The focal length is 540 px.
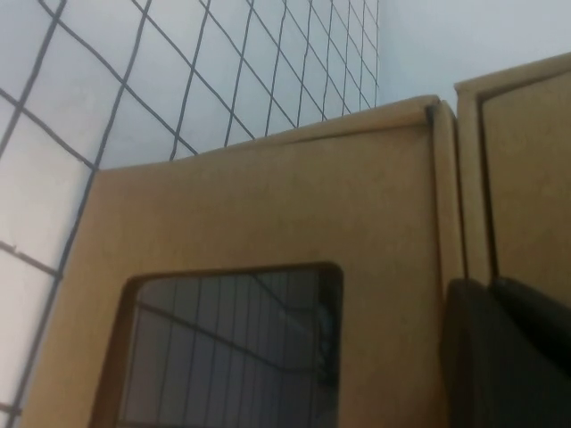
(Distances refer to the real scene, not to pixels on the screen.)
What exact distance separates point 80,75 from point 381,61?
1.869 feet

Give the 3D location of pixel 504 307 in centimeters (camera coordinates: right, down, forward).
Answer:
(4.3, 1.7, 10.4)

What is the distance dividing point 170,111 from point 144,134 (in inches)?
1.16

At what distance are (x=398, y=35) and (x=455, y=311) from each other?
2.297 ft

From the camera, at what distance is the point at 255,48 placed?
1.315ft

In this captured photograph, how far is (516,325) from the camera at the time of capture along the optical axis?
0.315ft

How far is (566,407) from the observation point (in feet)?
0.239

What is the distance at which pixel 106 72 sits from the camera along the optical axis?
25.4cm

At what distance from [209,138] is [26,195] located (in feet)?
0.445

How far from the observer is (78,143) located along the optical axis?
9.09 inches

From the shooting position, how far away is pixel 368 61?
681 mm

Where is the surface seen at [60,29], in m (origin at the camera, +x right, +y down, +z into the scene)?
(-0.094, -0.082, 0.233)

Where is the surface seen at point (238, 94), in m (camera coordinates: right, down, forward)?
(-0.027, -0.085, 0.364)

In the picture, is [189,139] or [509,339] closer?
[509,339]

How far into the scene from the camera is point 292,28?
473 millimetres

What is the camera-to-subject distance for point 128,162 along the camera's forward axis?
0.839 ft

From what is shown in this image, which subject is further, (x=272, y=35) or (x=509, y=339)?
(x=272, y=35)

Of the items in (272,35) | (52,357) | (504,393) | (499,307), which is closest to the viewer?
(504,393)

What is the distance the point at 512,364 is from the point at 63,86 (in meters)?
0.208

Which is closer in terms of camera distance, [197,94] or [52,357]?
[52,357]

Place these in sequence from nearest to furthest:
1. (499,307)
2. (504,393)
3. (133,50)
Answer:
(504,393), (499,307), (133,50)

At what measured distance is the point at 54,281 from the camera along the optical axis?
8.21 inches

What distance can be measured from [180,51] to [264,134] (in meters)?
0.096
